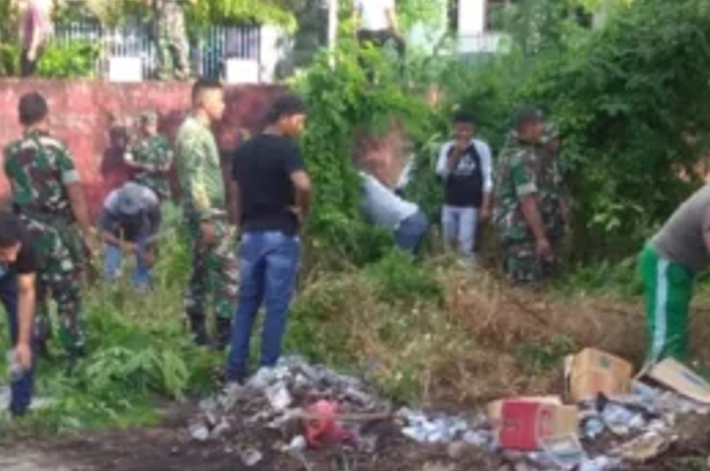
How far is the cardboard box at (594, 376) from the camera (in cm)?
786.3
